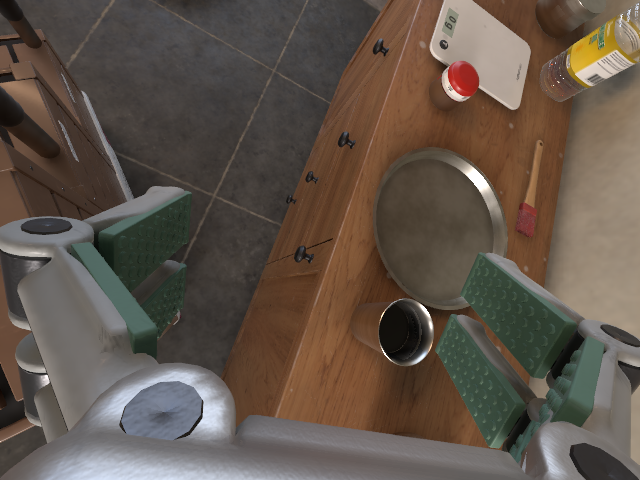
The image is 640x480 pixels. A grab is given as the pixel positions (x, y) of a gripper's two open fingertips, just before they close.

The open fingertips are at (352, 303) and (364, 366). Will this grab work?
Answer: No

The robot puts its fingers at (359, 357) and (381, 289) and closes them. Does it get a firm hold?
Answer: Yes

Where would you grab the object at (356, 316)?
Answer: [[364, 355], [379, 294]]

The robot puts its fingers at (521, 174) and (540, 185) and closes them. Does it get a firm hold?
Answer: Yes

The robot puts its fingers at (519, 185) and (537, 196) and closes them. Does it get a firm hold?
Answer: Yes

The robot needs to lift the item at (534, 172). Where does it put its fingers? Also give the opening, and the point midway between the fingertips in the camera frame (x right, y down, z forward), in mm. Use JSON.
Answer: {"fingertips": [[518, 186], [538, 200]], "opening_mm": 54, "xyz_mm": [405, -91, 603]}

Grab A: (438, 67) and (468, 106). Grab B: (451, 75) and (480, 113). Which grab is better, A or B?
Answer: A

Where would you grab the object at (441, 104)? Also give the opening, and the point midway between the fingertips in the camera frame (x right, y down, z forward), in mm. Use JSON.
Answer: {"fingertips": [[438, 67], [467, 107]], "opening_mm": 83, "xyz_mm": [229, -262, 535]}

